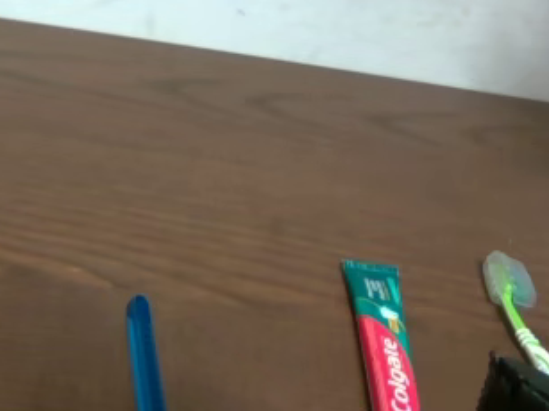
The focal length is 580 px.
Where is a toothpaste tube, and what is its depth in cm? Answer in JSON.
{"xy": [372, 277], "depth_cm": 34.0}
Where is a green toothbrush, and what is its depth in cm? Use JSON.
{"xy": [512, 290], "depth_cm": 34.7}
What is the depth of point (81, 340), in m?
0.291
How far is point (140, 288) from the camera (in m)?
0.325
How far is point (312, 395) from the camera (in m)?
0.284
